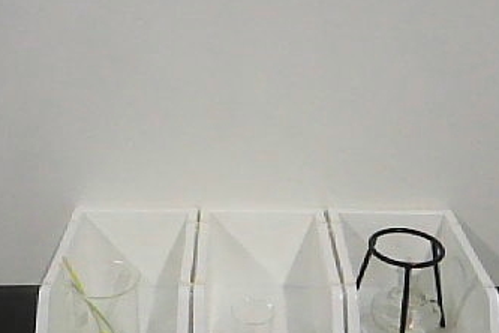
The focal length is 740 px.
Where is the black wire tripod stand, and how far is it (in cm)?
(405, 248), 92.0 cm
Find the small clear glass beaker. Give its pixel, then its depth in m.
(250, 317), 0.885 m
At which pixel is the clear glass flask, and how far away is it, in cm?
(384, 291), 94.7 cm
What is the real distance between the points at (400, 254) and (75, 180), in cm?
41.4
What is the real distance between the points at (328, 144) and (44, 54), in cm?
34.8
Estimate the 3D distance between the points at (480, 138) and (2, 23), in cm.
57.4
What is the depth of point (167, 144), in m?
0.889
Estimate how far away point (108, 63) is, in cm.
84.5
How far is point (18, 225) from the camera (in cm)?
93.3
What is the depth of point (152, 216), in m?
0.917
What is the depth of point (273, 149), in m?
0.891
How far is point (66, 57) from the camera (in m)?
0.840
